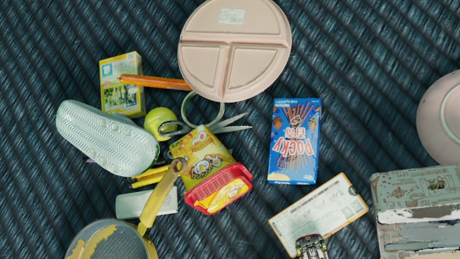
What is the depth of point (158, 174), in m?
1.002
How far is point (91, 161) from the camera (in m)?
1.048
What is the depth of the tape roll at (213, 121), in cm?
103.3
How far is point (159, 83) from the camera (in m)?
1.046
